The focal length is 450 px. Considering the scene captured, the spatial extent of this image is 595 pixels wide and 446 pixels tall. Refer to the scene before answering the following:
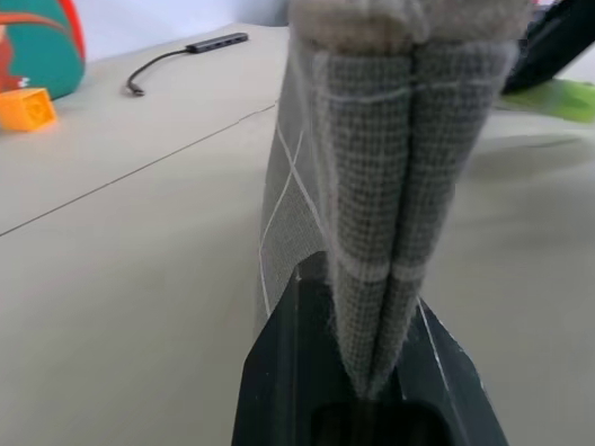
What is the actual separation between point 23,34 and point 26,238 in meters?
0.311

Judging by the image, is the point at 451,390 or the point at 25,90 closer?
the point at 451,390

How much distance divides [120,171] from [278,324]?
10.94 inches

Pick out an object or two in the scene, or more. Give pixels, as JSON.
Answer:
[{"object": "pouch", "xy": [384, 193]}]

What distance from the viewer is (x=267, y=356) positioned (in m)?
0.062

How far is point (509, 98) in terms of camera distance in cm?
28.1

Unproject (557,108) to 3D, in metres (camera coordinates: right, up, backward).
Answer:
(0.164, 0.073, -0.277)

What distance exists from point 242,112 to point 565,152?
0.840 feet

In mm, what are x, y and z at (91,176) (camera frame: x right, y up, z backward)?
(-142, 32, -310)

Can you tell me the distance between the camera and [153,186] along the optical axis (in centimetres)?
28.8

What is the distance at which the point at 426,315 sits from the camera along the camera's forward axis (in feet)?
0.223

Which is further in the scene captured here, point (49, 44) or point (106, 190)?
point (49, 44)

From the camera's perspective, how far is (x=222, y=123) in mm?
380

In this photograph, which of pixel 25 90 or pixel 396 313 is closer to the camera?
pixel 396 313

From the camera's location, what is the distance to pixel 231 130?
1.193ft

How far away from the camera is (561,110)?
277 mm

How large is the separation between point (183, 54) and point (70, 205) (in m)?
0.428

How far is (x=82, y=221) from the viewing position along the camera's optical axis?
0.258m
